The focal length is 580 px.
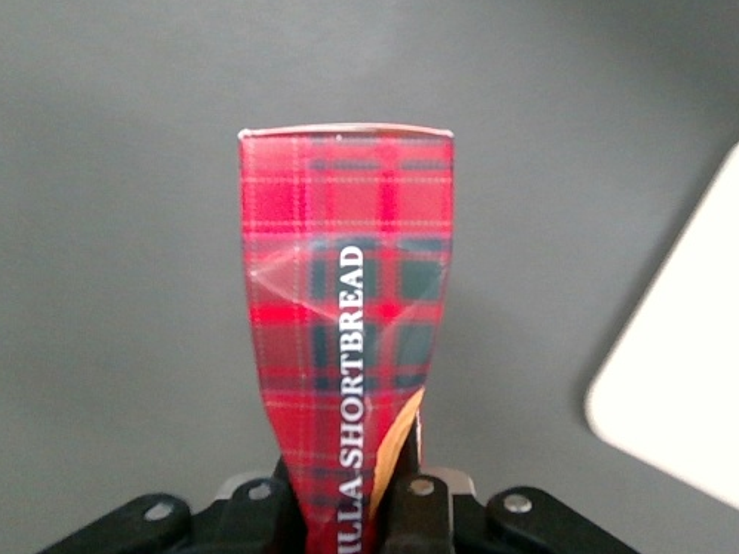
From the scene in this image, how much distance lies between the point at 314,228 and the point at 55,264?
0.38 m

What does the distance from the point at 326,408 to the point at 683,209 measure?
395mm

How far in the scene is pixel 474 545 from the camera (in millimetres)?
107

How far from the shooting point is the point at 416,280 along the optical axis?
0.392ft

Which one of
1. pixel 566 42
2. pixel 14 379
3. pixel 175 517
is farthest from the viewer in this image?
pixel 14 379

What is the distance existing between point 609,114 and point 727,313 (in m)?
0.18

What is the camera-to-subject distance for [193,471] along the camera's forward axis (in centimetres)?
46.0

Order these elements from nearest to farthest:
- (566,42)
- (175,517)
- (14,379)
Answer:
(175,517)
(566,42)
(14,379)

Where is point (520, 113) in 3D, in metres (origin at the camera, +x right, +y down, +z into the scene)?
(0.110, -0.119, 0.409)

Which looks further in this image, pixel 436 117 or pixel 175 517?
pixel 436 117

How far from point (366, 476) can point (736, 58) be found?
435mm

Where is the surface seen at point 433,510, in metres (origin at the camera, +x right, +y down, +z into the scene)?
(0.012, 0.044, 0.109)

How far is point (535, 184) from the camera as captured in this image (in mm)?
418

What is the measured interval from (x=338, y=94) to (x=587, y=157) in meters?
0.19

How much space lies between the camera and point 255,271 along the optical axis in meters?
0.12

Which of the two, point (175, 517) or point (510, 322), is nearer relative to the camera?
point (175, 517)

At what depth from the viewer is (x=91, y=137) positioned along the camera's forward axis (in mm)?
411

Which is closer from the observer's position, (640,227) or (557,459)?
(640,227)

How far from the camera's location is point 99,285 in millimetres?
431

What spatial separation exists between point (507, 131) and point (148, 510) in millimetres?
364

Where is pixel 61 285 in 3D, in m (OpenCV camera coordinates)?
(-0.227, 0.006, 0.431)

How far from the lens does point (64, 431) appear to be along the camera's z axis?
17.83 inches

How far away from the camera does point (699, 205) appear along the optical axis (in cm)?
42.0
